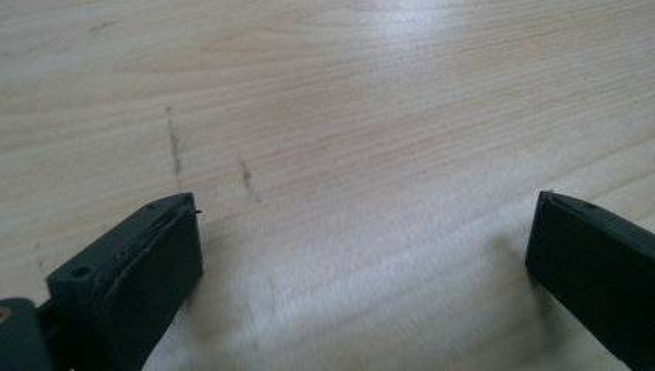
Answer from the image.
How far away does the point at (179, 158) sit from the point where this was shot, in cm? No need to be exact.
Roughly 11 centimeters from the viewpoint.
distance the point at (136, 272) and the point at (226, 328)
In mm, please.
I'd say 37 millimeters.
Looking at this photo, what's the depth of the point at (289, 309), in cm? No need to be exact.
Depth: 9 centimeters.
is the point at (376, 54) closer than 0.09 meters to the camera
nope
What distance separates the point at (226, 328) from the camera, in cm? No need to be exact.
The camera is 9 centimeters from the point at (226, 328).
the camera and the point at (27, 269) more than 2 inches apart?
yep
